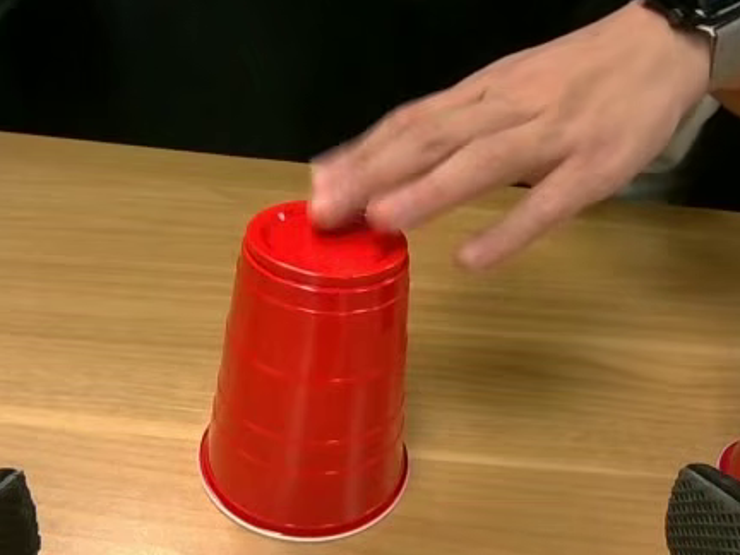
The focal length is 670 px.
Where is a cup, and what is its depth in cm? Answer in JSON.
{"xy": [302, 458], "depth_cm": 25.3}
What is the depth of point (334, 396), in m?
0.244
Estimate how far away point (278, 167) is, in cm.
59.3
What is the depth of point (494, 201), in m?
0.583
